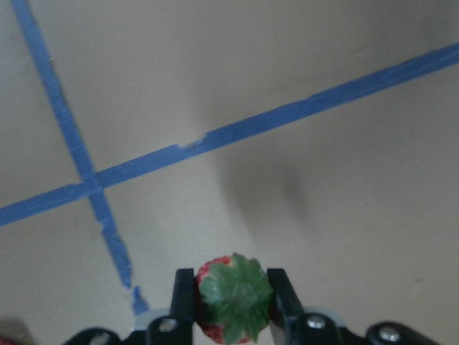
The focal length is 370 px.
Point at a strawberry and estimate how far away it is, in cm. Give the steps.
Position in the image: (235, 291)
Opposite edges: (199, 299), (270, 299)
Size in pixels = 270 − 199 = 71 px
True size ≈ 2.5 cm
Depth = focal length × true size ÷ size in pixels = 370 × 2.5 ÷ 71 = 13.0 cm
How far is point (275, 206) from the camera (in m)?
0.205
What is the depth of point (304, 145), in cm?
20.0
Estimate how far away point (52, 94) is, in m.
0.209
